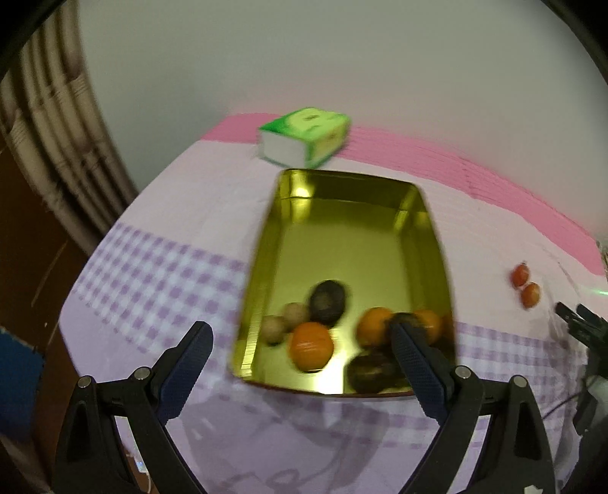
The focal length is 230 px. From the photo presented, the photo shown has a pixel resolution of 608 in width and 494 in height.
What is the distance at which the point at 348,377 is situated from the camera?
17.9 centimetres

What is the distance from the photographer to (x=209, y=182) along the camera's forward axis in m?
0.34

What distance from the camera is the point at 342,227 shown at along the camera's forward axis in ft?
0.91

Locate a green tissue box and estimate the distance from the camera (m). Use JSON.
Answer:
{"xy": [304, 137], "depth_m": 0.296}

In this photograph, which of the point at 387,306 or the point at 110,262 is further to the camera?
the point at 110,262

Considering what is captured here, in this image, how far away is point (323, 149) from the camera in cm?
33.6

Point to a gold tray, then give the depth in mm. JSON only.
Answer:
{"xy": [353, 212], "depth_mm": 292}

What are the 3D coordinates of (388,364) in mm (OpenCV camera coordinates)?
(66, 81, 159)

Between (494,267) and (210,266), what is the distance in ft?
1.22

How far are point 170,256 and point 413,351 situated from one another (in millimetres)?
274

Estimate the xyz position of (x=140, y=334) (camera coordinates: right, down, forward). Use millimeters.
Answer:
(-174, 81, 199)

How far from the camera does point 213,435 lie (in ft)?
0.49

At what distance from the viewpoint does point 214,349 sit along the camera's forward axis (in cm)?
19.6

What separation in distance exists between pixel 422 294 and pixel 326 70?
1.483 feet

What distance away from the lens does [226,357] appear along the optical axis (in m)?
0.19

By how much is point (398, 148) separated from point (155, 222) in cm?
45.0

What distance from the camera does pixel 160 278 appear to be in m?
0.24

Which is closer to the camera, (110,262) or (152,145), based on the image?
(110,262)
